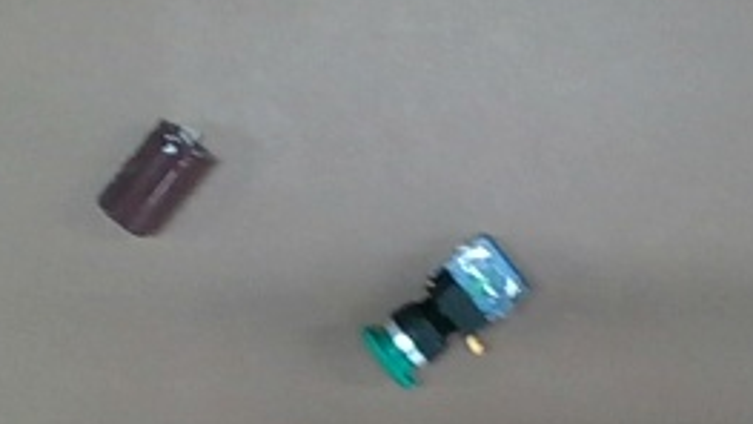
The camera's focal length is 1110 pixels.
[INFO] the dark-red cylinder longest visible dimension: 55 millimetres
[INFO] width across the dark-red cylinder: 34 millimetres
[INFO] the dark-red cylinder distance from lens: 526 millimetres
[INFO] point-to-point distance the green-capped button seen at (442, 325)–the dark-red cylinder seen at (158, 179): 151 millimetres
